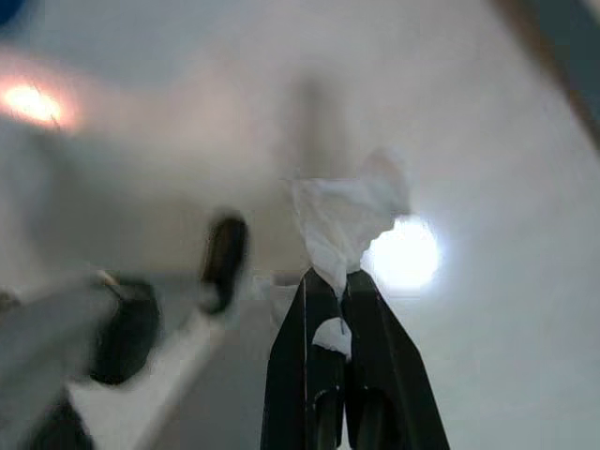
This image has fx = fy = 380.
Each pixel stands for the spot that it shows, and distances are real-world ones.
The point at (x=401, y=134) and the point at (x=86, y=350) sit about fifty centimetres from each other.
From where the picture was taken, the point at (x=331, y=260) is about nine centimetres away.
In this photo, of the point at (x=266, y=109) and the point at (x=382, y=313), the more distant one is the point at (x=266, y=109).
